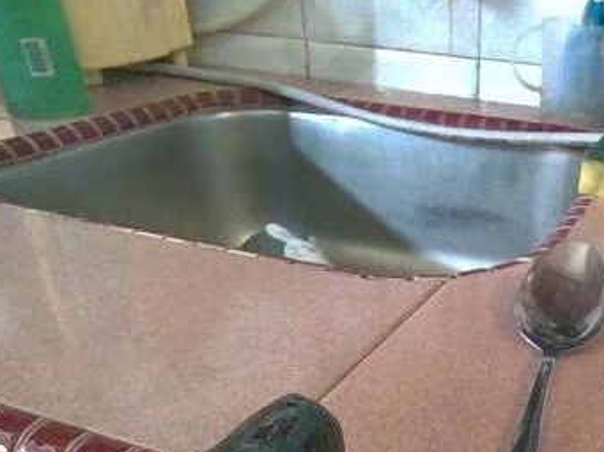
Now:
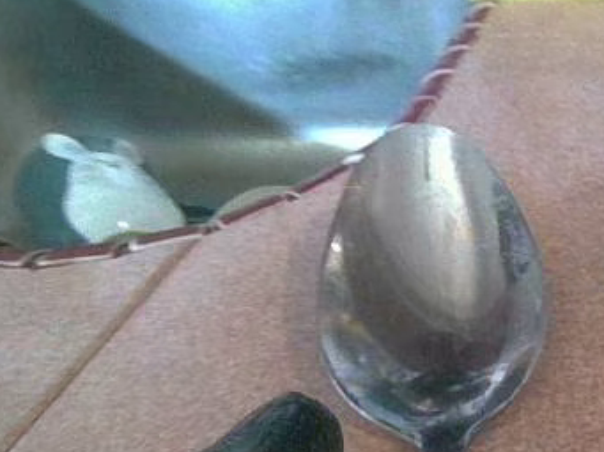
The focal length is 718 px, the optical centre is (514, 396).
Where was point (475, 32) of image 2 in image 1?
[583, 210]
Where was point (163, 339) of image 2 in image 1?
[443, 314]
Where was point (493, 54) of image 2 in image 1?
[592, 223]
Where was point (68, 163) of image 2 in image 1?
[283, 244]
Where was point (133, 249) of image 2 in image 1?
[415, 279]
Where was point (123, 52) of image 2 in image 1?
[315, 181]
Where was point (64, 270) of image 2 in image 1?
[383, 282]
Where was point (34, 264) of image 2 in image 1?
[367, 277]
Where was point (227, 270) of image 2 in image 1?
[466, 294]
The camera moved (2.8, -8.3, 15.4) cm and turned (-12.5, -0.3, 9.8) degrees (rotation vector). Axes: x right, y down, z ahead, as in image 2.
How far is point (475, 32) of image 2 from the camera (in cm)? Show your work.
Same point in image 1: (583, 210)
Lens distortion: small
Corrected for the turn = (583, 210) rotated by (12.5, 0.3, -9.8) degrees = (543, 20)
Shift in x = 543 - 475 = 68 px
Pixels from centre = 543 - 514 = 29 px
Depth = (focal length × move right - pixels from centre × move ahead) / shift = (718 × 2.8 - 29 × 15.4) / 68 = (2010.4 - 446.6) / 68 = 1563.8 / 68 = 23.0 cm
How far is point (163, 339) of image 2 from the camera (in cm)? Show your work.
Same point in image 1: (443, 314)
Lens distortion: small
Corrected for the turn = (443, 314) rotated by (12.5, 0.3, -9.8) degrees = (416, 163)
Shift in x = 416 - 163 = 253 px
Pixels from centre = 416 - 514 = -98 px
Depth = (focal length × move right - pixels from centre × move ahead) / shift = (718 × 2.8 - (-98) × 15.4) / 253 = (2010.4 - (-1509.2)) / 253 = 3519.6 / 253 = 13.9 cm
